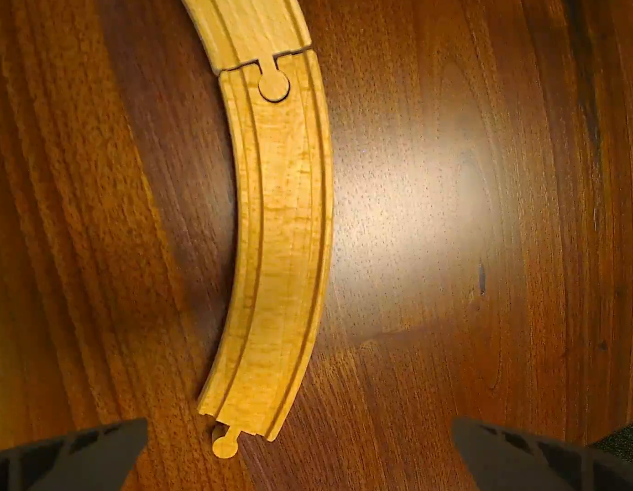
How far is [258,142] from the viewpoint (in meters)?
0.179

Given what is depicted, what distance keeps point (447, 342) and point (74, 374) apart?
18.0cm

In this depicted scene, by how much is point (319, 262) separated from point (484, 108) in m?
0.108

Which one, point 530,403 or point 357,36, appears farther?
point 530,403

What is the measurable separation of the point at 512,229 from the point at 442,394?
0.092m

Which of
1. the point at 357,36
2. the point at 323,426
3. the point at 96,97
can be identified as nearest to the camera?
the point at 96,97

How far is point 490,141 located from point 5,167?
214 mm

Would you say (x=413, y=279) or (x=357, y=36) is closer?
(x=357, y=36)

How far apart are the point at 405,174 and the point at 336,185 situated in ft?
0.109

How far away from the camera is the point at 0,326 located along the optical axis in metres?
0.173

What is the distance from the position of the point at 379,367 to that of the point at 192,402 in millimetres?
92

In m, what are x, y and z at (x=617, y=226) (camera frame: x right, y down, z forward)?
(0.169, -0.014, 0.240)

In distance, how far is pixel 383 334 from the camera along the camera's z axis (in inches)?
8.47

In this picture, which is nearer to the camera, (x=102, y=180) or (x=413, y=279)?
(x=102, y=180)

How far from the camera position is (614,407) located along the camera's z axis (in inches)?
10.28

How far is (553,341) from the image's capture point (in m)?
0.241

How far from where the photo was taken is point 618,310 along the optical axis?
0.250 meters

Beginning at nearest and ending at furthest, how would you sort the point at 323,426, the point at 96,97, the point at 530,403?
the point at 96,97, the point at 323,426, the point at 530,403

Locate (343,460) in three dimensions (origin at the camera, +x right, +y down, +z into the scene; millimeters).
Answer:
(15, 111, 220)

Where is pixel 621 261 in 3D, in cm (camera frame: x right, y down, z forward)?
(17.6, 0.6, 24.5)

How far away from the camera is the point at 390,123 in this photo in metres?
0.202

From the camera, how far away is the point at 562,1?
21.5 cm

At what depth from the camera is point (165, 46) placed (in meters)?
0.177
